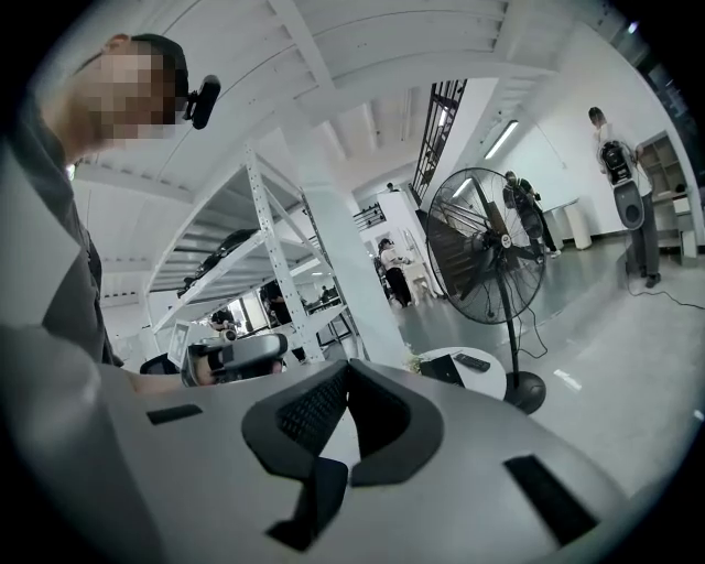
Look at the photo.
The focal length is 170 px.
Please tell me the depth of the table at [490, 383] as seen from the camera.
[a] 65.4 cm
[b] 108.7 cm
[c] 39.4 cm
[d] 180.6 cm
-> c
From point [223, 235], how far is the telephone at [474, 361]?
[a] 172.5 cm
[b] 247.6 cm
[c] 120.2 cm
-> a
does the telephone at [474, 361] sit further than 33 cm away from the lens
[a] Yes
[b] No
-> a
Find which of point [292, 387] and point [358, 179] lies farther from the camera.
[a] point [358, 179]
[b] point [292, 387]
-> a
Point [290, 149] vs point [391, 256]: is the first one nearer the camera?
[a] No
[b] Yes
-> b
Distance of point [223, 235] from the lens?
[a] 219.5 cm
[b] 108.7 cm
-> b
